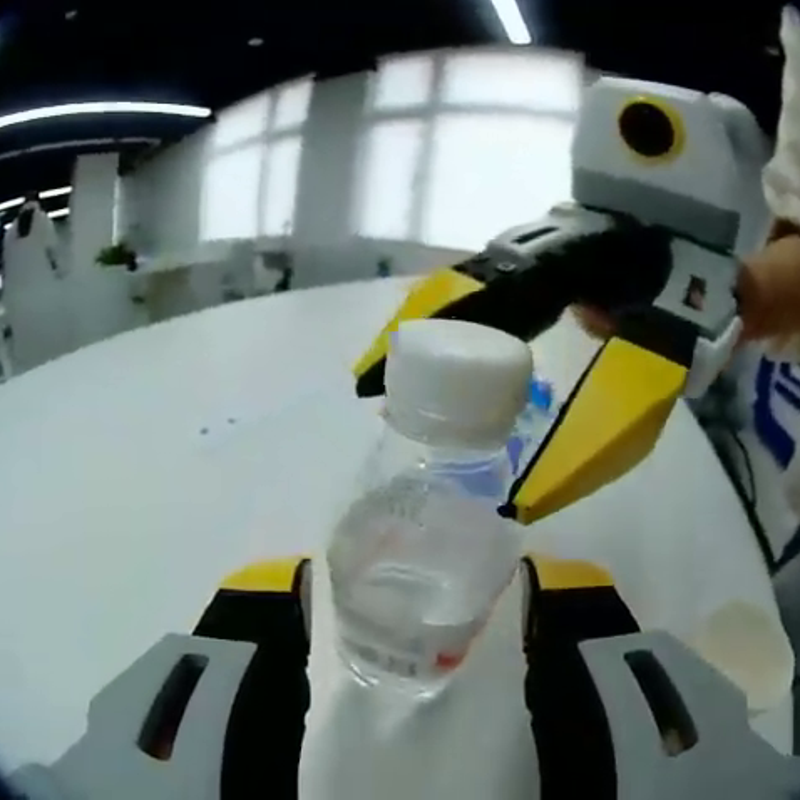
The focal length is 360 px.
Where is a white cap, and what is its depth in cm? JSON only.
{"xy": [459, 369], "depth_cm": 6.4}
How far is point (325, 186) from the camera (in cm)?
259.2
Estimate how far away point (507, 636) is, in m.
0.18
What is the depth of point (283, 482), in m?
0.29
